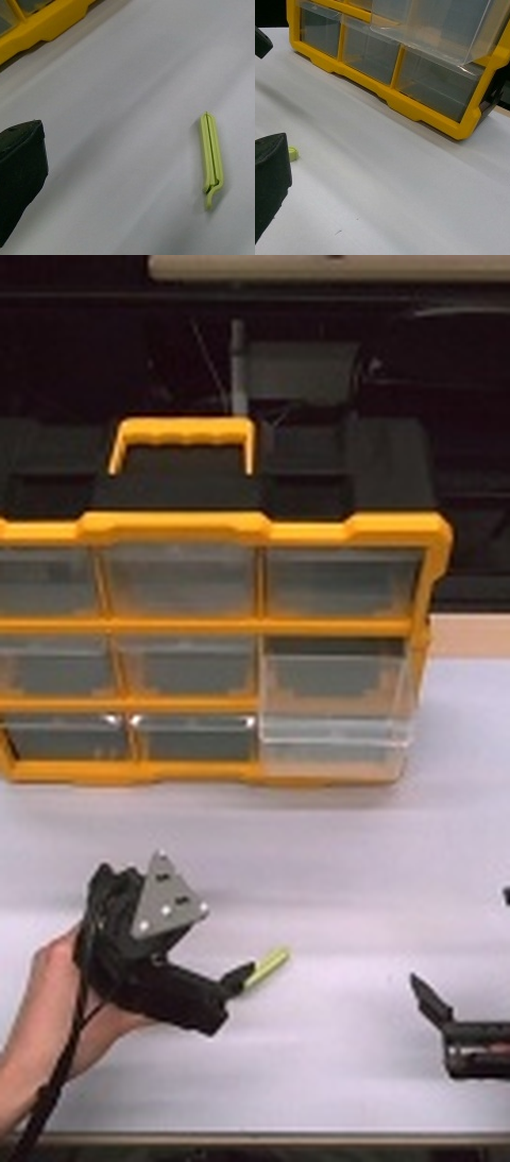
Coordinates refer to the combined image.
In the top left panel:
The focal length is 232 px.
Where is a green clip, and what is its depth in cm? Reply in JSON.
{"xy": [212, 156], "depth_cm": 15.5}
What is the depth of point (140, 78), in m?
0.21
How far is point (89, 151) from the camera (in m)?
0.17
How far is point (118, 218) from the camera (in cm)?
14.9
